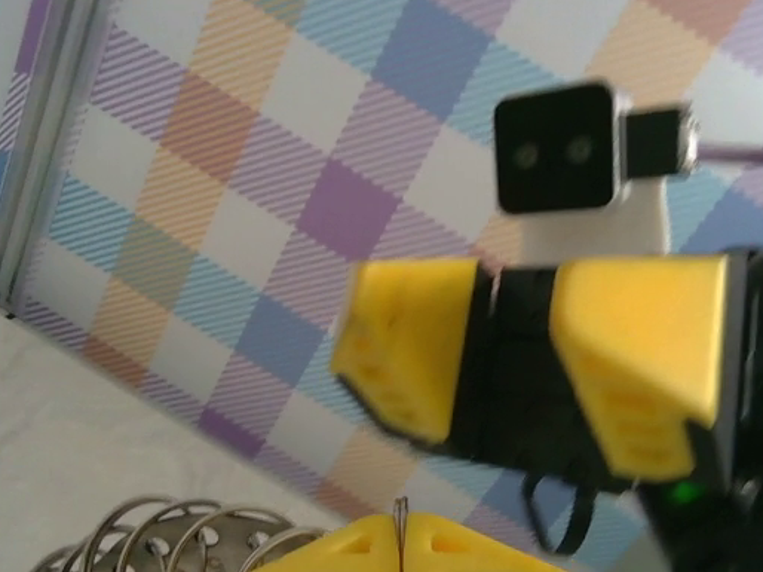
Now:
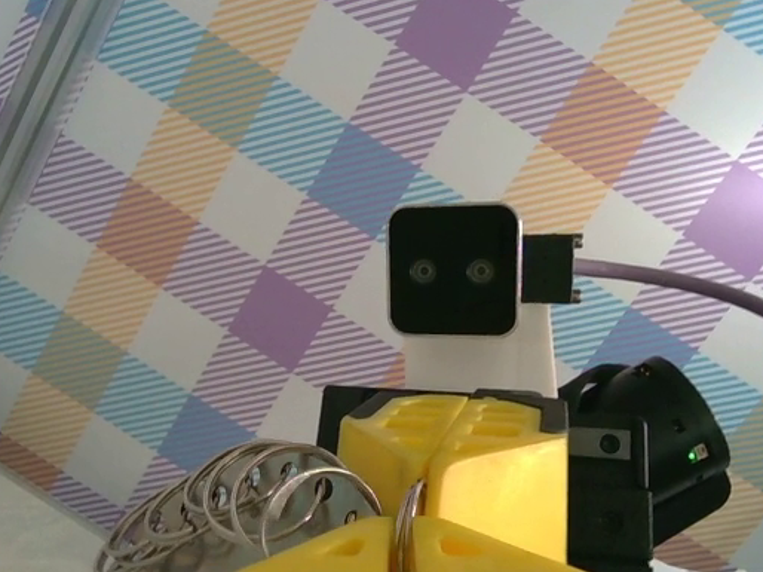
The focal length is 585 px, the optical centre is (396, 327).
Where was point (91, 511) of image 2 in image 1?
[177, 406]
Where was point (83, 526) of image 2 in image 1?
[172, 420]
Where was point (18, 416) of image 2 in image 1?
[103, 318]
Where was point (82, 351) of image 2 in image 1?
[155, 253]
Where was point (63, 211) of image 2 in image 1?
[124, 110]
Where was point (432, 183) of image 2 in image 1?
[508, 54]
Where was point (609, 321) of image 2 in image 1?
[705, 204]
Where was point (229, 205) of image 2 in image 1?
[289, 93]
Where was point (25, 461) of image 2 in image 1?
[114, 360]
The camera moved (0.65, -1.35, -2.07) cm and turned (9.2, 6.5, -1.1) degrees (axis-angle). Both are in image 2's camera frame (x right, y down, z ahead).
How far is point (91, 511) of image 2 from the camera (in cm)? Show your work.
Same point in image 1: (177, 406)
Lens distortion: small
With the camera's turn undone = (177, 406) rotated by (-9.2, -6.5, 1.1) degrees = (85, 506)
Parallax in x = 85 - 91 = -6 px, too small to triangulate
Depth ~ 70.8 cm
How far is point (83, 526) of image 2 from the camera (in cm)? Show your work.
Same point in image 1: (172, 420)
Lens distortion: small
With the camera's turn undone = (172, 420) rotated by (-9.2, -6.5, 1.1) degrees = (78, 522)
Parallax in x = 78 - 83 = -5 px, too small to triangulate
Depth ~ 62.7 cm
